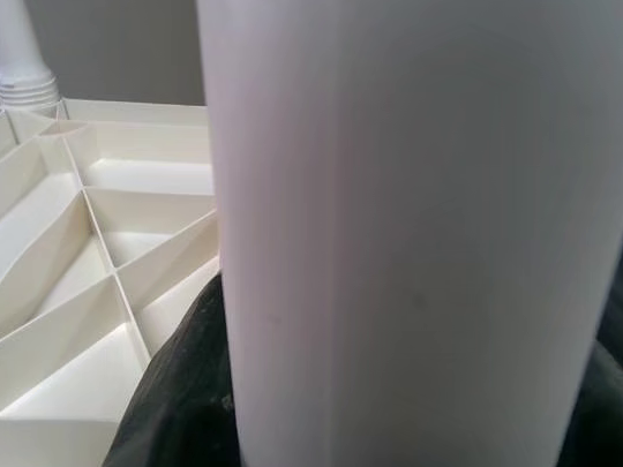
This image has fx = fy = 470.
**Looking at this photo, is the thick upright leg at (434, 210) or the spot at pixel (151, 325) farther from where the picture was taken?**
the spot at pixel (151, 325)

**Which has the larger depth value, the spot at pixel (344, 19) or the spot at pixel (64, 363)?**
the spot at pixel (64, 363)

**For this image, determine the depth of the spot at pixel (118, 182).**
about 33.3 cm

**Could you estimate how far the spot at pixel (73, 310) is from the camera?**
about 22.4 cm

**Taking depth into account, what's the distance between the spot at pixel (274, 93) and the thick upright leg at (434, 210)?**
about 2.2 cm

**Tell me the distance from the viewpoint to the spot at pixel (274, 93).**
about 5.1 cm

